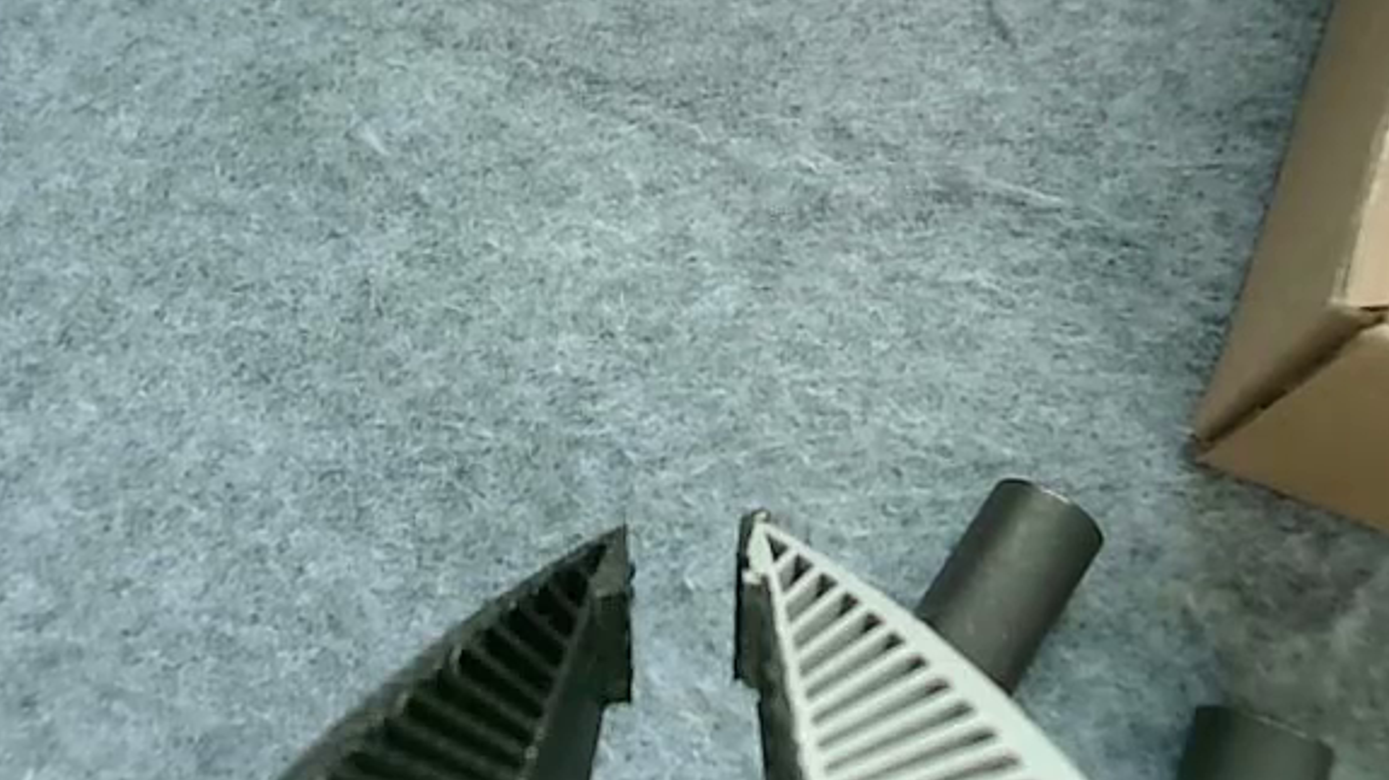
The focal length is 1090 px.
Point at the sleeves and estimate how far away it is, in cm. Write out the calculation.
Position in the image: (1013, 575)
Endpoints: (957, 545), (1061, 610)
Size in pixels = √((1061 - 957)² + (610 - 545)²) = 123 px
Actual size ≈ 1.7 cm
Depth = focal length · actual size / size in pixels = 1090 · 1.7 / 123 = 15.1 cm
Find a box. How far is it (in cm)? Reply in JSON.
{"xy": [1370, 303], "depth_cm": 12.6}
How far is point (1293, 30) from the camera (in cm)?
20.3
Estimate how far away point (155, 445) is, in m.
0.189
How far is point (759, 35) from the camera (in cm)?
21.1
